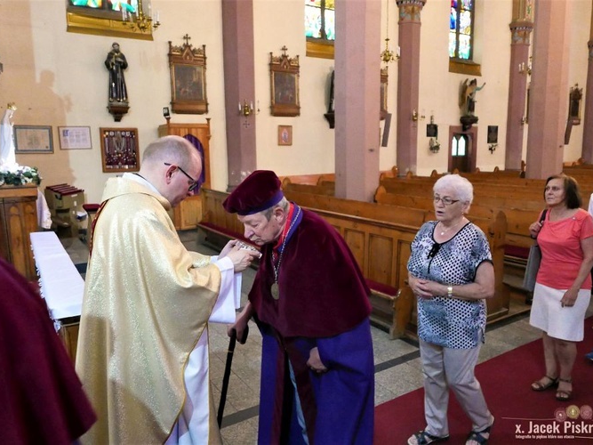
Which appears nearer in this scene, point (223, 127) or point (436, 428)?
point (436, 428)

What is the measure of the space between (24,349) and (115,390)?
4.11 feet

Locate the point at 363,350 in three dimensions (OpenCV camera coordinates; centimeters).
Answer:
(33, 63, 225)

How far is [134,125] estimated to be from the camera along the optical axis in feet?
35.7

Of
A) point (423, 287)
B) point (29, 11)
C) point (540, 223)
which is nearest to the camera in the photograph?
point (423, 287)

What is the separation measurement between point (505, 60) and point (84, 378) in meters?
19.4

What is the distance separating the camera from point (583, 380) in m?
3.77

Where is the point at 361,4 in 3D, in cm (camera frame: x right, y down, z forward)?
(90, -303, 635)

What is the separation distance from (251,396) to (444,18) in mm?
15789

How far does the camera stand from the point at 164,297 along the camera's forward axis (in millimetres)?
2020

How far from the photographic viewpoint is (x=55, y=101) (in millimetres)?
9924

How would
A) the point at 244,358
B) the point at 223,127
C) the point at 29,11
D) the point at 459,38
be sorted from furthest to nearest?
the point at 459,38
the point at 223,127
the point at 29,11
the point at 244,358

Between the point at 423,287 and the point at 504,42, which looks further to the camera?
the point at 504,42

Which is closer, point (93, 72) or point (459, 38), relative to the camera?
point (93, 72)

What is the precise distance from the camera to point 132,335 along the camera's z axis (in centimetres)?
206

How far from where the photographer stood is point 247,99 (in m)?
11.0

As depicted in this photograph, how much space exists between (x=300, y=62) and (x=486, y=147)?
29.6ft

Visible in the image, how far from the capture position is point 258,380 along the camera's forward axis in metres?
4.00

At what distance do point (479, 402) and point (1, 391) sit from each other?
2.63m

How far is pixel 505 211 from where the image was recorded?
6.16 m

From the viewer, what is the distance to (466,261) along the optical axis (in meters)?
2.55

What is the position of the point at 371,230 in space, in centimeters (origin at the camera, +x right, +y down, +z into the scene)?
(90, 10, 552)

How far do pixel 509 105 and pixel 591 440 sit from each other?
15791 millimetres
